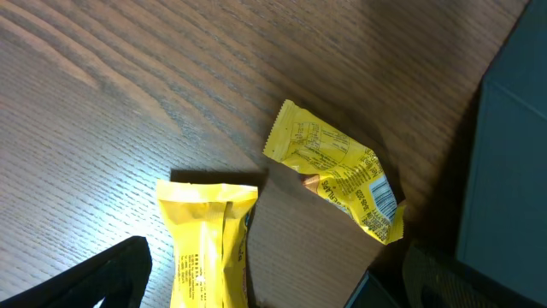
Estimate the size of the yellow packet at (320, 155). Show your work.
True span ≈ 10.1 cm
Endpoints: (275, 121), (402, 216)
Span in pixels = √((402 − 275)² + (216 − 121)²) = 159 px
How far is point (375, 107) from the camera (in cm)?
19.8
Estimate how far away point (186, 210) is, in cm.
17.5
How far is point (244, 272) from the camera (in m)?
0.195
